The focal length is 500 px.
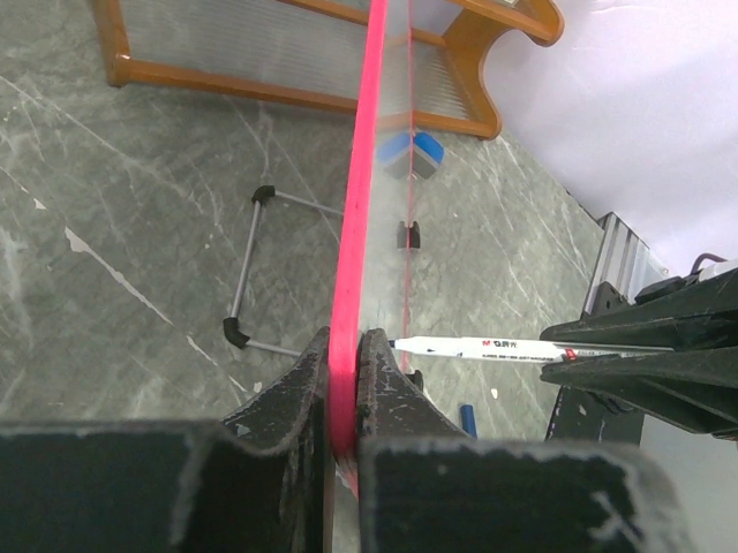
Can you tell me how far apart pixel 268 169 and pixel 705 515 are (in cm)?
63.7

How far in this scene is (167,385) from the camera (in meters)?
0.335

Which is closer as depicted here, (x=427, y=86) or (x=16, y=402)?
(x=16, y=402)

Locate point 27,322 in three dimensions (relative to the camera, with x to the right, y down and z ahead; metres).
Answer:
(-0.213, 0.028, 0.309)

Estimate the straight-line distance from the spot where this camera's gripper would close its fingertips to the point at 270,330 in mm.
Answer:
257

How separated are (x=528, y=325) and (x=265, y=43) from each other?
0.436m

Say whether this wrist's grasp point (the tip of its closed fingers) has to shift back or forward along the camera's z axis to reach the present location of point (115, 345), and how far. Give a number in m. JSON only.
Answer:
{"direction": "forward", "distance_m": 0.180}

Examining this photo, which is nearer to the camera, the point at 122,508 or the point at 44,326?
the point at 122,508

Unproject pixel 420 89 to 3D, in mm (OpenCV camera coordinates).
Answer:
(70, -255, 677)

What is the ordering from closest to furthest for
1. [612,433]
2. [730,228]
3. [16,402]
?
[16,402] → [612,433] → [730,228]

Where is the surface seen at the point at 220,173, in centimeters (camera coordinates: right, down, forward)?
(-13.1, -9.1, 44.1)

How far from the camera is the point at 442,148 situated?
61.4 centimetres

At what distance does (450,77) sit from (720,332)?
2.034 feet

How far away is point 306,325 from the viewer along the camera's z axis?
1.362ft

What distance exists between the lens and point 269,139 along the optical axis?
0.492 m

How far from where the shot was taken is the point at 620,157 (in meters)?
0.774

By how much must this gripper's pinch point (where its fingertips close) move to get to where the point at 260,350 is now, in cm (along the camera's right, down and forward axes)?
(-7.9, 3.8, 23.2)

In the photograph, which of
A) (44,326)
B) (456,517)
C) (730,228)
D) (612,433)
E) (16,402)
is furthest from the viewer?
(730,228)

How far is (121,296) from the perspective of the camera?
1.136ft

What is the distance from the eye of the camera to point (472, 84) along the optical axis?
0.718 meters

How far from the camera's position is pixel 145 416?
0.319m

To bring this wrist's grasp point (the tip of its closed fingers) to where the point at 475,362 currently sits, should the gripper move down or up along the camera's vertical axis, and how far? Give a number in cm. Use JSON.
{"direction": "down", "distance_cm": 6.7}

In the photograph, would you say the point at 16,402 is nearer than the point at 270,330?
Yes

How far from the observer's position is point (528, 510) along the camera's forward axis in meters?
0.032

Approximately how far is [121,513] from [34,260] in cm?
36.1

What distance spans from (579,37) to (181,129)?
0.574 meters

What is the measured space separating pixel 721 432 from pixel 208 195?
383 mm
